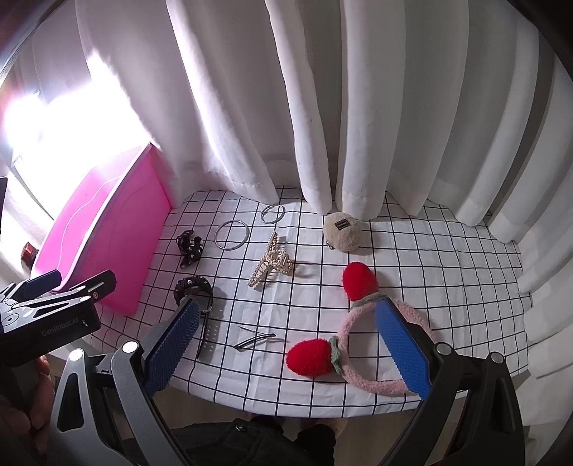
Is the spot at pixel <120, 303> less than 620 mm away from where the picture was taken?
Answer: yes
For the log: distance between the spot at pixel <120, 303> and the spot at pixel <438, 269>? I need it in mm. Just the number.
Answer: 591
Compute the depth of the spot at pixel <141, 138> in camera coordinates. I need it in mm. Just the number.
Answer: 360
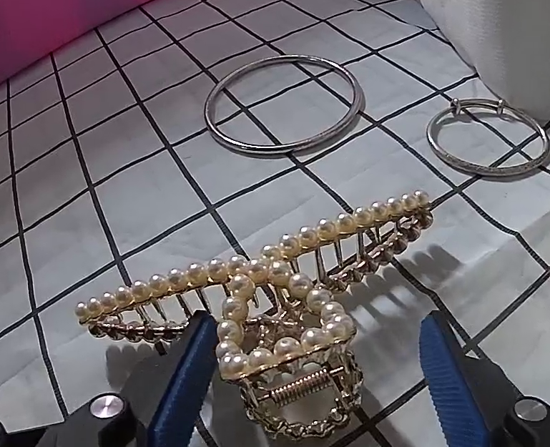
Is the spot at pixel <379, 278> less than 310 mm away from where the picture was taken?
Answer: yes
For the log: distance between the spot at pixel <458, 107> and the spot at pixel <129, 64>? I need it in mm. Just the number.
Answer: 188
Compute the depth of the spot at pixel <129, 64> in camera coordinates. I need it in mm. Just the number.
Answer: 246
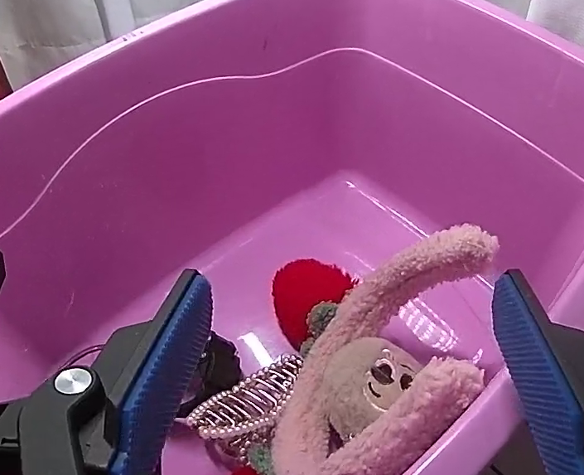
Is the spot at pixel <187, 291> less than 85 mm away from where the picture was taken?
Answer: no
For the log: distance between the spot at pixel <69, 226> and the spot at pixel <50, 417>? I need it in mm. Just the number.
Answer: 235
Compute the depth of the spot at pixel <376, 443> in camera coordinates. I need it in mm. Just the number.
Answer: 174
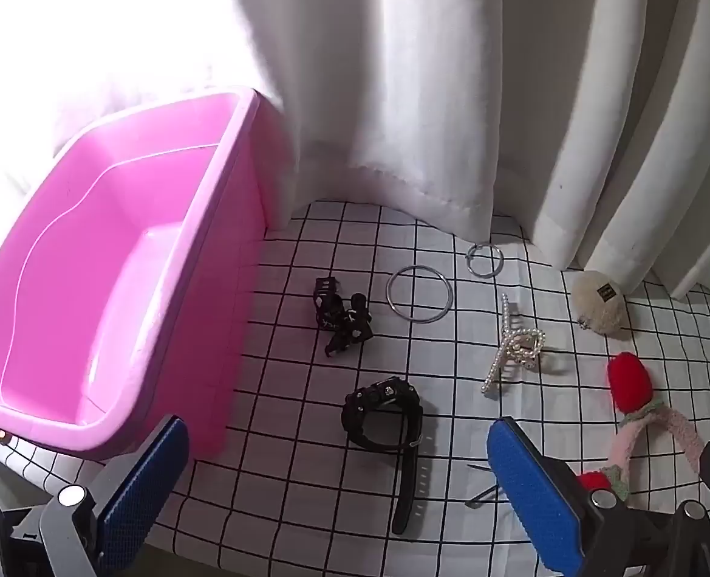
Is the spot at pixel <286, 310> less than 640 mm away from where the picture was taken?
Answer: yes
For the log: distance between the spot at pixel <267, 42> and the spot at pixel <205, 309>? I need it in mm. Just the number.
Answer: 241
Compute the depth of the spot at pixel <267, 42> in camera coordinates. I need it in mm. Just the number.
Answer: 277
